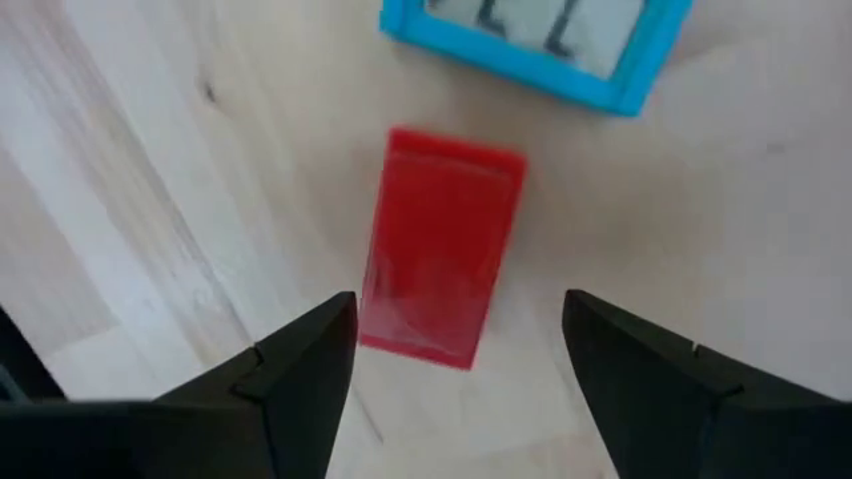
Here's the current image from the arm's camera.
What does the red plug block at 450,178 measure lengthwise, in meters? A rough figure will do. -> 0.06 meters
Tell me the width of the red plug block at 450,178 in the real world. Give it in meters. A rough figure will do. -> 0.03 meters
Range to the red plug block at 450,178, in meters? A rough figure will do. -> 0.10 meters
